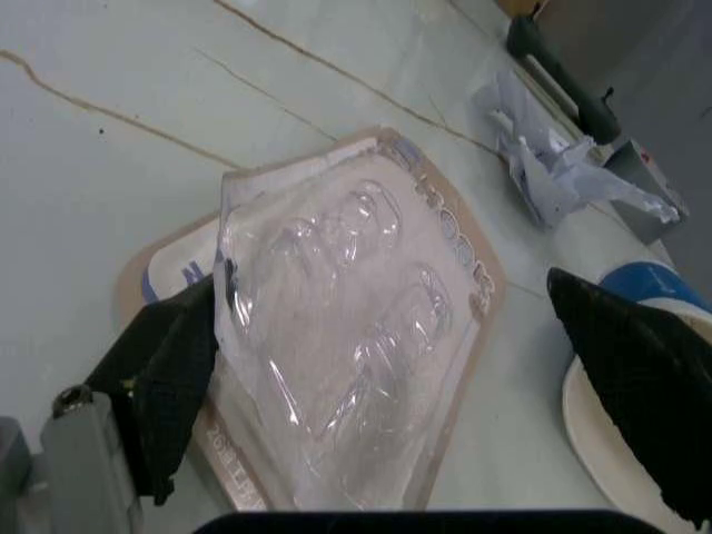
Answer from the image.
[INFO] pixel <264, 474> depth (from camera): 0.11 metres
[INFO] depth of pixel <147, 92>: 0.15 metres
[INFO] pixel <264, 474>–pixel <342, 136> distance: 0.15 metres
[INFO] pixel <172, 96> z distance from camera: 0.16 metres
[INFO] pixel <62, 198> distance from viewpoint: 0.12 metres
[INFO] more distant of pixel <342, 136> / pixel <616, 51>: pixel <616, 51>
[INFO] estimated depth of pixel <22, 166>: 0.11 metres
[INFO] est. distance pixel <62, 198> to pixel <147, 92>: 0.05 metres
